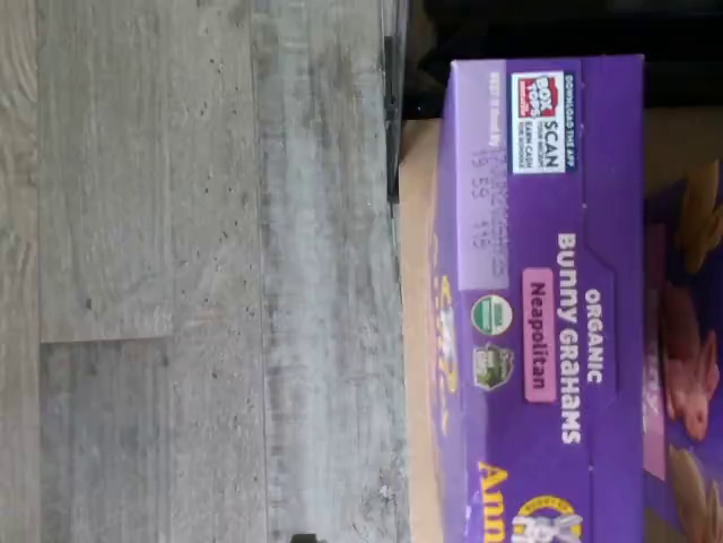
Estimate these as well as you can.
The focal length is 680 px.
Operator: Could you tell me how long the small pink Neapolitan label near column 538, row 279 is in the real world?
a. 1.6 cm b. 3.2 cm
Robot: b
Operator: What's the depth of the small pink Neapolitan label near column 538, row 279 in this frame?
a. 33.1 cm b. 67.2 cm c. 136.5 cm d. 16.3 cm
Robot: d
